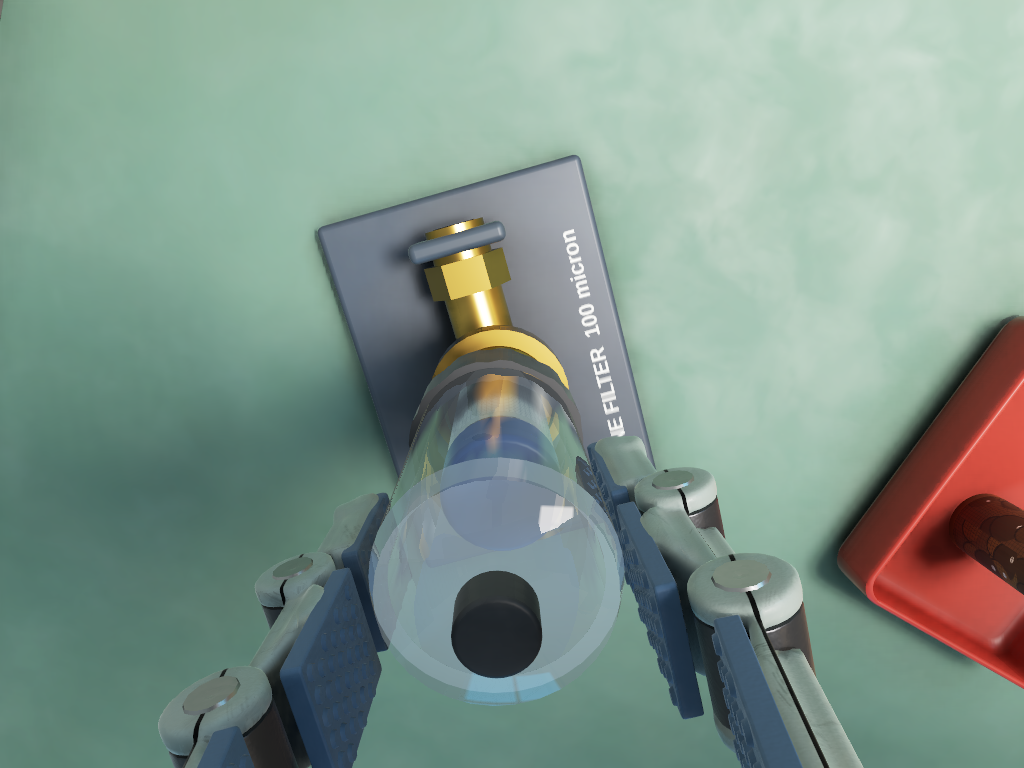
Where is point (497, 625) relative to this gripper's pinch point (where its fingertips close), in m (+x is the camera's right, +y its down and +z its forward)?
(0.001, 0.005, -0.039)

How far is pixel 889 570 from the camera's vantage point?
371 millimetres

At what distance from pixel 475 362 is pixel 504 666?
11.7cm

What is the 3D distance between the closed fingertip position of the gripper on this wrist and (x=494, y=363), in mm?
78

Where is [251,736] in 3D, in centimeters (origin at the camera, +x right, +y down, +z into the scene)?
(-3.8, 5.1, 10.7)

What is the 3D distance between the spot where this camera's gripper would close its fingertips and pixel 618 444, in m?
0.04

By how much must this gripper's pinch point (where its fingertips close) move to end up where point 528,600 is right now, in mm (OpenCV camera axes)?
(6, 1, -36)

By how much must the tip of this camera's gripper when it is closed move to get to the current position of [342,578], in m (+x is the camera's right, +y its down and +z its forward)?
(-0.029, 0.000, -0.024)

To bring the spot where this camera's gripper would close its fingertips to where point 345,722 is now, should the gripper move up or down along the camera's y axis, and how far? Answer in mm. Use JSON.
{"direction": "down", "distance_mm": 21}

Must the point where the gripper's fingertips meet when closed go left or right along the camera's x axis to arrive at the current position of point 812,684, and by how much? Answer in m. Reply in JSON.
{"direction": "right", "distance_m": 0.041}

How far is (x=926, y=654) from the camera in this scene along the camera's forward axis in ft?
1.27

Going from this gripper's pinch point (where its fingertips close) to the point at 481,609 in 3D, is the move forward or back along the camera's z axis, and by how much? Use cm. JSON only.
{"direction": "back", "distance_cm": 3.9}

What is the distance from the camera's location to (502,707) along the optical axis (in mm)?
389

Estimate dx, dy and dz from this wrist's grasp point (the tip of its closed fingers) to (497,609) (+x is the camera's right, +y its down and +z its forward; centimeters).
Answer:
(0.1, 0.2, -3.9)

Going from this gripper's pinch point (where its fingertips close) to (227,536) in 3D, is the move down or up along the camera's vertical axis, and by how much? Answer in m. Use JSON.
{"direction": "down", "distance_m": 0.038}

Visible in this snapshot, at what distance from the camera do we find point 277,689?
0.12m

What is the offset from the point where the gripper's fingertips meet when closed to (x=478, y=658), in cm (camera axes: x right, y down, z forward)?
(-0.3, 1.1, -3.7)

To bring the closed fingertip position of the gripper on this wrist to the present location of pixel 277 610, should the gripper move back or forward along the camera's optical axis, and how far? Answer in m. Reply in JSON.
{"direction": "back", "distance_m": 0.023}
